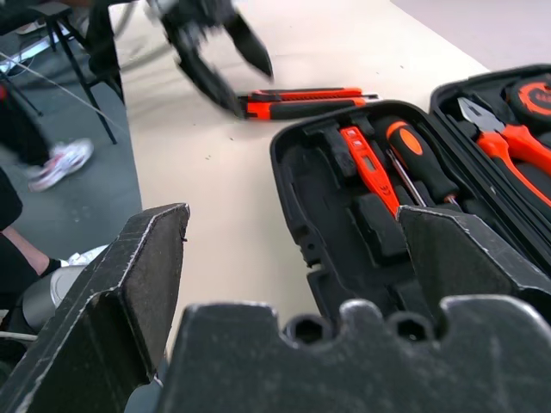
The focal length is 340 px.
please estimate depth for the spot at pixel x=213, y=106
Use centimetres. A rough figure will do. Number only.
37

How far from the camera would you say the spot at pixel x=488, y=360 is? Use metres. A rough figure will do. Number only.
0.05

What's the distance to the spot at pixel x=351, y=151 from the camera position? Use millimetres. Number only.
282

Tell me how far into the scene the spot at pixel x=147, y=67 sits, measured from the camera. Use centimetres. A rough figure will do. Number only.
44

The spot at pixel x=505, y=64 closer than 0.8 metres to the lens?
yes

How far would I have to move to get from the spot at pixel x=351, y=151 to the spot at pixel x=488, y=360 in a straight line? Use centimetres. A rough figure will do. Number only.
25

